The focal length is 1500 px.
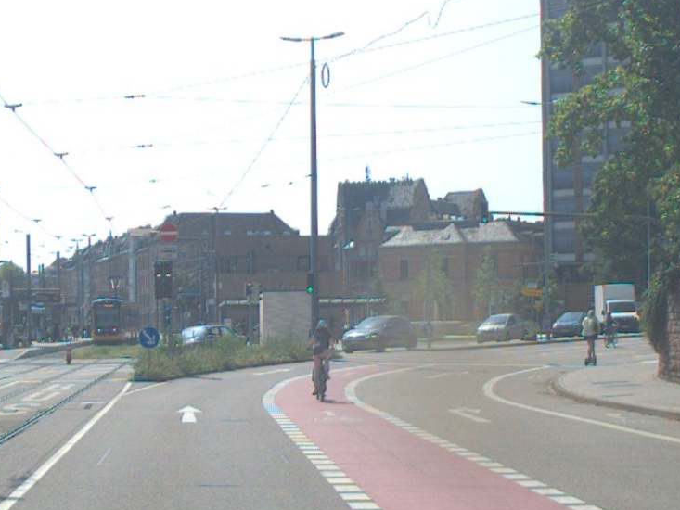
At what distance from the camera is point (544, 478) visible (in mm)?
15310

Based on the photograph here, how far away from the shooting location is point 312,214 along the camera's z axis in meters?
59.2

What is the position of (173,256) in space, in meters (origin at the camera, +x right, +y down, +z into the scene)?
(-5.09, 0.05, 45.60)

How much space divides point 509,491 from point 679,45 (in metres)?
20.5

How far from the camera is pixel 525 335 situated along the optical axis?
7865 centimetres

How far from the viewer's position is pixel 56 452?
18.3m

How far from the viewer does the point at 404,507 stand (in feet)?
42.0

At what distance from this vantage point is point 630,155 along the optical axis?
164 feet

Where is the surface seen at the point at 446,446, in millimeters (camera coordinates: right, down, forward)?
(1369, 2354, 19292)

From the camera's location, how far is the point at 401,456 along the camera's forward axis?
17812mm

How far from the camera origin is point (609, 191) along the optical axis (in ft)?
172

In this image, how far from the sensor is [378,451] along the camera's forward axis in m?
18.6

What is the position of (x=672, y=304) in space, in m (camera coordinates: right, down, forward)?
(8.09, 1.18, 36.97)

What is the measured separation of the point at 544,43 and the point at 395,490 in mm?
39178
